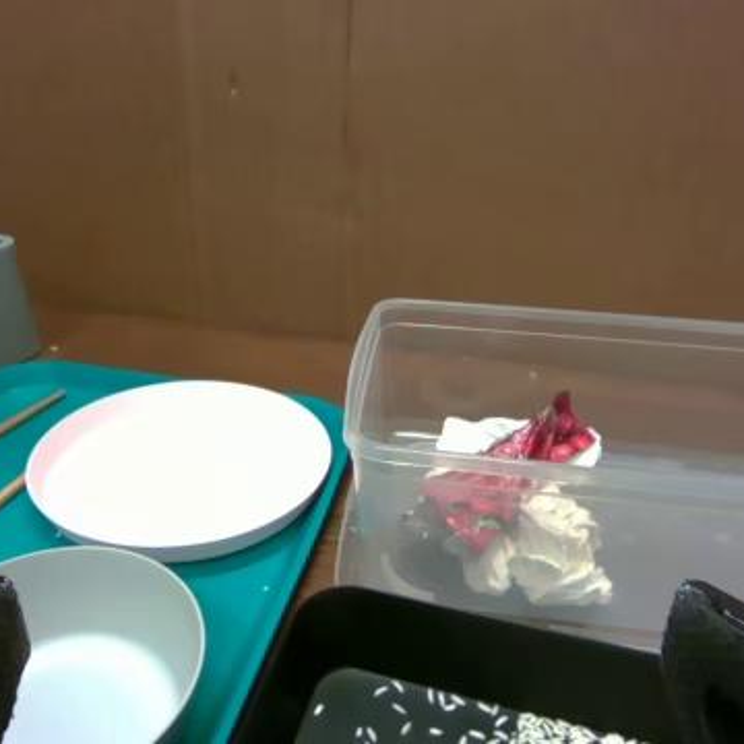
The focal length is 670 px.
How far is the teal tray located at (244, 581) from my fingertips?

Approximately 0.271 m

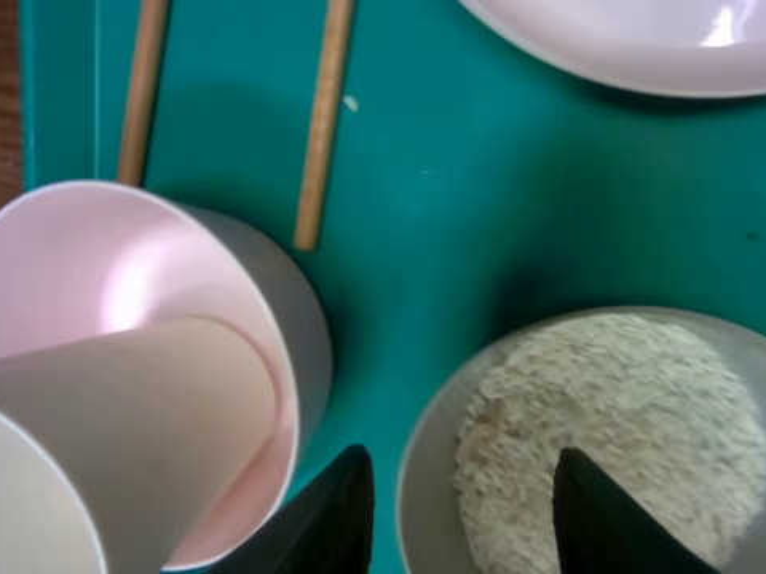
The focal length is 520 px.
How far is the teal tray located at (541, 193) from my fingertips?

Approximately 0.096 m

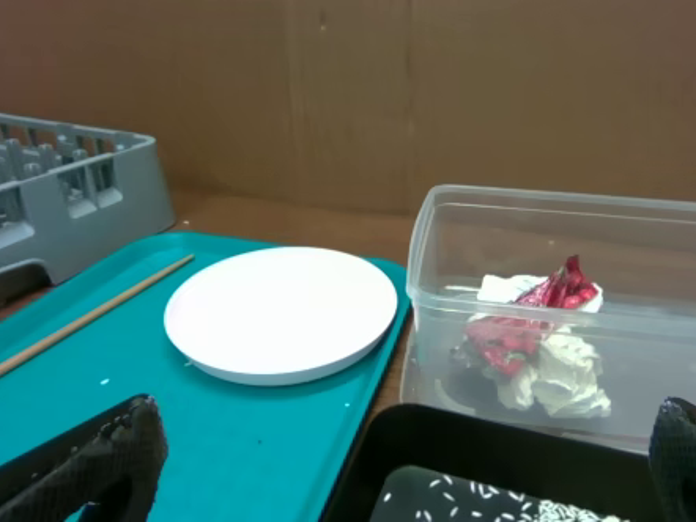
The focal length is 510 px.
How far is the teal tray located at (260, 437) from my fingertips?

Approximately 0.258 m

